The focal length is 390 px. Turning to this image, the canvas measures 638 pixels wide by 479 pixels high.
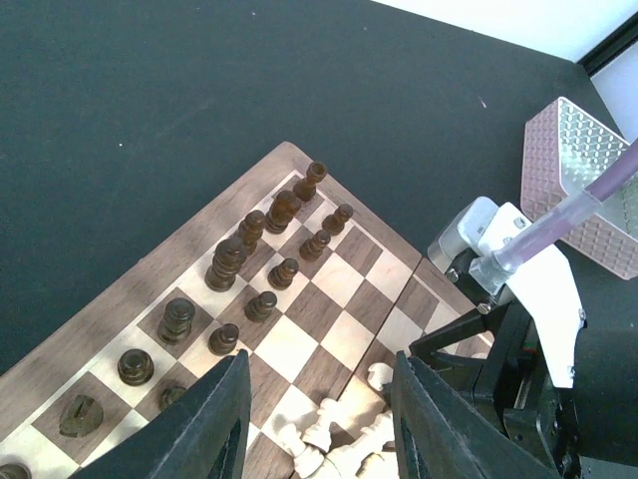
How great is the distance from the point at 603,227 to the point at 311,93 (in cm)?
33.2

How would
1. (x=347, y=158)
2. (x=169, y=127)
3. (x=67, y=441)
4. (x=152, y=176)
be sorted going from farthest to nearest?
1. (x=347, y=158)
2. (x=169, y=127)
3. (x=152, y=176)
4. (x=67, y=441)

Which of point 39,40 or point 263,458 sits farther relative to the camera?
point 39,40

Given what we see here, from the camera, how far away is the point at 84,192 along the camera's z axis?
25.4 cm

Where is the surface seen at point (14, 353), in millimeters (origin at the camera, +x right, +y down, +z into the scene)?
(-163, 59, 206)

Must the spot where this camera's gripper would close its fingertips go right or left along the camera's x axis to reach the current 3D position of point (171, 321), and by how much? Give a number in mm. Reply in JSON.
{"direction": "left", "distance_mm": 71}

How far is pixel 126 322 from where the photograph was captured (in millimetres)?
211

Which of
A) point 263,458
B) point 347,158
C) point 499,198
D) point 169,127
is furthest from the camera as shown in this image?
point 499,198

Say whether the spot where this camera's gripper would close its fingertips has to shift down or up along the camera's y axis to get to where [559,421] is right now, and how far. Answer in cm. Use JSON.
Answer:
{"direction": "down", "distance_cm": 4.3}

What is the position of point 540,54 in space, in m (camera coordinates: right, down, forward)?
(0.359, -0.306, 0.630)

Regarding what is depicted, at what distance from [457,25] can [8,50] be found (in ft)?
1.883

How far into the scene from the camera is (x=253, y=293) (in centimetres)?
24.6

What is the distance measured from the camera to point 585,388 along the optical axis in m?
0.160

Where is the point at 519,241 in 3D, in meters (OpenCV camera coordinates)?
(0.074, 0.000, 0.144)

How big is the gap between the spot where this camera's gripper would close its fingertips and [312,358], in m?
0.152

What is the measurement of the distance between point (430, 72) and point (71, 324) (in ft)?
1.492

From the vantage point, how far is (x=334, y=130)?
1.207ft

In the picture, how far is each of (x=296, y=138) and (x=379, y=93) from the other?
0.130 meters

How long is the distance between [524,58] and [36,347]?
0.698m

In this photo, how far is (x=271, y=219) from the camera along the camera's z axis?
257 mm

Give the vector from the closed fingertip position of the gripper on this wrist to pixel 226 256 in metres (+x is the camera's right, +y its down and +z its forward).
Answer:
(-0.048, -0.026, 0.102)

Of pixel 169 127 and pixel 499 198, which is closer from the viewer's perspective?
pixel 169 127

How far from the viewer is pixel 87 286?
23.2 cm

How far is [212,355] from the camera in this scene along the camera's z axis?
0.726ft

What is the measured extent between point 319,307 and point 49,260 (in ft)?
0.546

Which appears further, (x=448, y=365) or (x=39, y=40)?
(x=39, y=40)

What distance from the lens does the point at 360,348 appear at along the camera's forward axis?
258 mm
